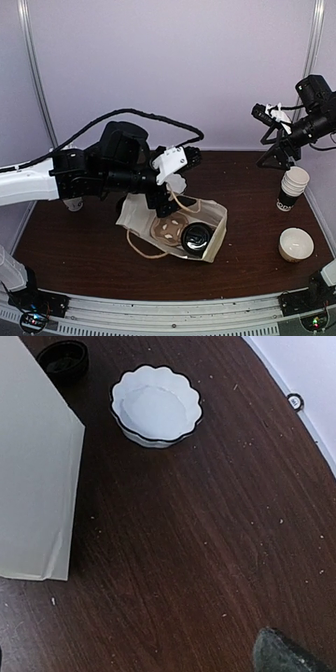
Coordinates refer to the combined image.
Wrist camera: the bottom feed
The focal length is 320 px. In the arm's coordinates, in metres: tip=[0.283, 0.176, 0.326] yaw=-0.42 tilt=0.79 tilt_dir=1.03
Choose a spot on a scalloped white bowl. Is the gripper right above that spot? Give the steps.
Scalloped white bowl: at (155, 407)
Going straight down, the gripper lands at: (98, 615)
Offset right in the picture ≈ 0.085 m
Offset up in the picture ≈ 0.308 m
Picture right, in the arm's axes = (cos(yaw), sin(yaw)) = (cos(-0.42), sin(-0.42)) = (0.913, -0.408)
Picture up, in the arm's axes = (-sin(yaw), cos(yaw)) = (0.408, 0.913)
Move = offset right × picture right + offset up × picture up = 0.085 × (0.913, -0.408) + 0.308 × (0.408, 0.913) = (0.203, 0.247) m
New position = tip + move = (0.283, 0.176) + (0.203, 0.247) = (0.486, 0.423) m
Distance to move = √(0.203² + 0.247²) = 0.320 m
Lined up (within 0.02 m)? 0.320 ≥ 0.02, so no
